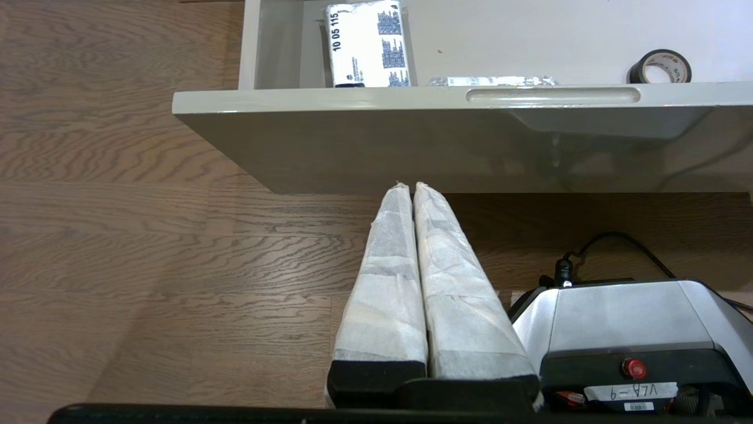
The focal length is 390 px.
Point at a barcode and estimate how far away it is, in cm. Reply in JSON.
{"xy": [633, 405], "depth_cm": 55.3}
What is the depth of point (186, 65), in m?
0.98
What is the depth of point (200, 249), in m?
0.87
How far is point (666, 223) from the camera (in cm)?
83.4
